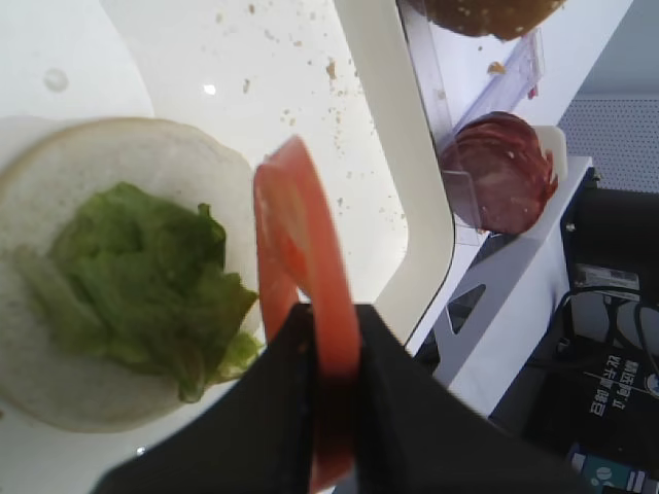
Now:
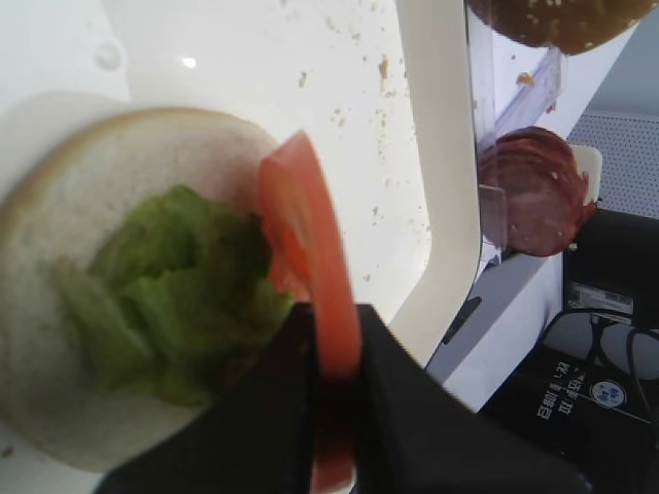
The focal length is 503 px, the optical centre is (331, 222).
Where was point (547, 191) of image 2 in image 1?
[507, 171]
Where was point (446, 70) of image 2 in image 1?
[391, 66]
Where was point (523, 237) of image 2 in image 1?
[495, 217]
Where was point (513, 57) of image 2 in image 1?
[480, 48]
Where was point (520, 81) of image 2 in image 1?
[491, 70]
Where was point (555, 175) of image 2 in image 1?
[512, 154]
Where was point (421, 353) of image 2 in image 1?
[401, 333]
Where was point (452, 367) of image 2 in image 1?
[462, 361]
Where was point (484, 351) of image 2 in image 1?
[494, 338]
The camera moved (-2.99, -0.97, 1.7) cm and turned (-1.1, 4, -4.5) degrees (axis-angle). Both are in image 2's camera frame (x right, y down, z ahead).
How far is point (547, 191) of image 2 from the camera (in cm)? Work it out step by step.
Match in image 1: (507, 171)
Lens distortion: small
With the camera's turn undone = (507, 171) rotated by (1.1, -4, 4.5) degrees = (473, 175)
Shift in x = 473 - 547 = -74 px
Pixels from centre = 473 - 331 = 142 px
Depth = (focal length * move right - pixels from centre * move ahead) / shift = (503 * (-2.99) - 142 * 1.7) / (-74) = (-1503.97 - 241.4) / (-74) = -1745.37 / (-74) = 23.6 cm
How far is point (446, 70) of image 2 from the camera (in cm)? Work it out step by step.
Match in image 1: (391, 66)
Lens distortion: small
With the camera's turn undone = (391, 66) rotated by (1.1, -4, 4.5) degrees = (368, 60)
Shift in x = 368 - 446 = -78 px
Pixels from centre = 368 - 331 = 37 px
Depth = (focal length * move right - pixels from centre * move ahead) / shift = (503 * (-2.99) - 37 * 1.7) / (-78) = (-1503.97 - 62.9) / (-78) = -1566.87 / (-78) = 20.1 cm
